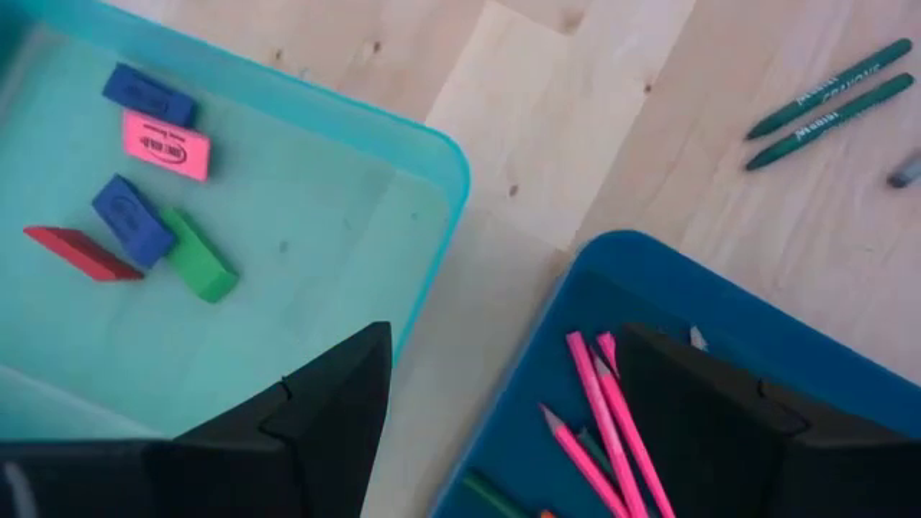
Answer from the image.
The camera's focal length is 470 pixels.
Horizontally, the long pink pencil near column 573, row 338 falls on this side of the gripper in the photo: right
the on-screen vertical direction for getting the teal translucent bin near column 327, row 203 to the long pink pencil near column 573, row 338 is down
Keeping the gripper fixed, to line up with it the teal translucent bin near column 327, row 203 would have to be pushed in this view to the right.
